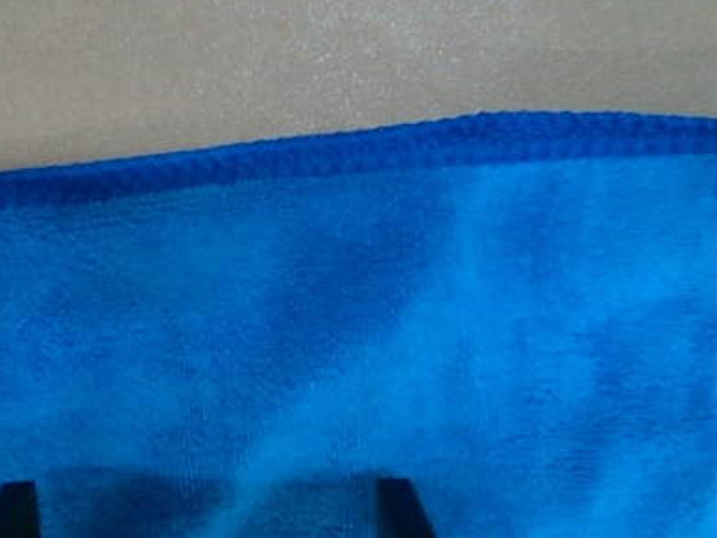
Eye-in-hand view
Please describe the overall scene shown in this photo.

A bright blue cloth with a darker blue stitched edge lies across most of the view, resting on a plain beige surface. Two dark tips, likely belonging to the gripper, are visible along the bottom of the photo.

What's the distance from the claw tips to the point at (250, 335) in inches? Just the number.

1.7

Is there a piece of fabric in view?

Yes, a piece of fabric is in view.

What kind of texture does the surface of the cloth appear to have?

A soft, fuzzy pile

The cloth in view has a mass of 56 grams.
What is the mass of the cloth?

56 grams

